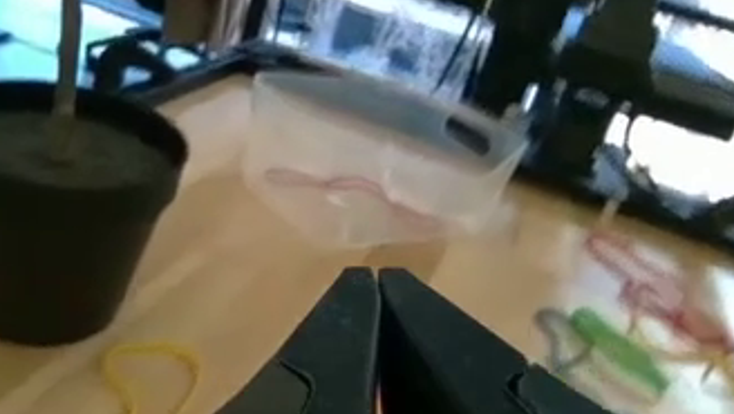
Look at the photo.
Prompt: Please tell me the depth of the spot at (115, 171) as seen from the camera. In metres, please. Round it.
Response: 0.34 m

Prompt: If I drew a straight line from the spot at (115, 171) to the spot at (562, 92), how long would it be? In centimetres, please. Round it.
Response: 52 cm

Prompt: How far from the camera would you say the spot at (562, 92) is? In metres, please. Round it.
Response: 0.74 m

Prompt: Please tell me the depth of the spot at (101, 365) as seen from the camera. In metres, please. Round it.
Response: 0.34 m

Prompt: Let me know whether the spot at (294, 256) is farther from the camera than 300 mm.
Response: yes

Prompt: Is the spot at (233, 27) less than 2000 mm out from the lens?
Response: no

